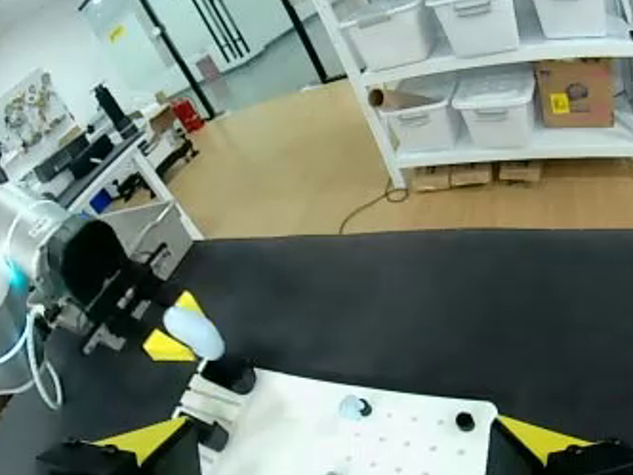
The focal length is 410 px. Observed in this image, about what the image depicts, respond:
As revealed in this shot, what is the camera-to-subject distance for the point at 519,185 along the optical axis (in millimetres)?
1519

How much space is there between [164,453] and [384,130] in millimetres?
1701

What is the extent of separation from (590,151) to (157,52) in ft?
14.662

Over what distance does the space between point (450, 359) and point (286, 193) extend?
207.5 centimetres

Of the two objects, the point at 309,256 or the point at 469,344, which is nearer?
the point at 469,344

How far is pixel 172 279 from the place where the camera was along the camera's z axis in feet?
1.912

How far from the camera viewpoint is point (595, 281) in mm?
277

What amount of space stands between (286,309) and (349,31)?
4.168 feet

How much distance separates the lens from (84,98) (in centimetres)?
407.5

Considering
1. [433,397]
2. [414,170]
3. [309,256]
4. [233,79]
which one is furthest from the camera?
[233,79]

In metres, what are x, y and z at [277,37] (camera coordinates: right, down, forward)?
(-0.414, -1.962, 3.594)

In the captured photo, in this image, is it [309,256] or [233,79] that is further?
[233,79]

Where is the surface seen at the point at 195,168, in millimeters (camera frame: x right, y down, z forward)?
(-1079, -624, 3460)

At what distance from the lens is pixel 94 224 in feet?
1.066

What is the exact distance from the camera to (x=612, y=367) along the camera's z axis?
21.9 centimetres

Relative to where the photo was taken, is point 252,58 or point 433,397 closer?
point 433,397

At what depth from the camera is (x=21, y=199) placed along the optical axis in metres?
0.393

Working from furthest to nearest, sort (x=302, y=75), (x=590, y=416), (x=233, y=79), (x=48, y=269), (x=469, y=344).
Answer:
(x=233, y=79) → (x=302, y=75) → (x=48, y=269) → (x=469, y=344) → (x=590, y=416)

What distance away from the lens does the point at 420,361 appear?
304mm

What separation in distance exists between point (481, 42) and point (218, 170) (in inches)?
92.64

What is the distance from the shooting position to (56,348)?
0.611 meters

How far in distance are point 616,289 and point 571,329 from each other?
0.058m

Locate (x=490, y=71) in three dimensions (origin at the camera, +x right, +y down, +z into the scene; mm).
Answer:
(717, -729, 1505)
